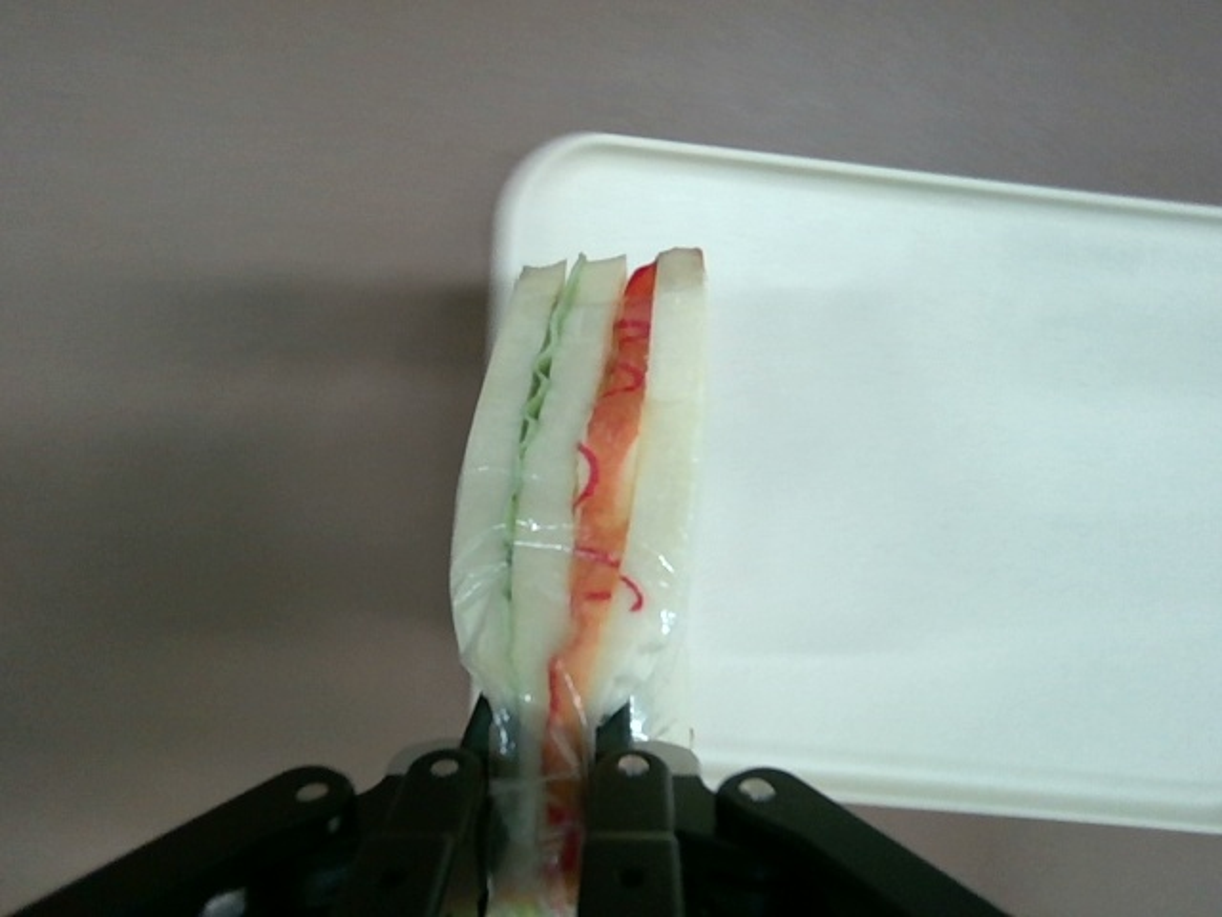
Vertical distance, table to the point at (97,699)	0 cm
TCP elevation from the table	15 cm
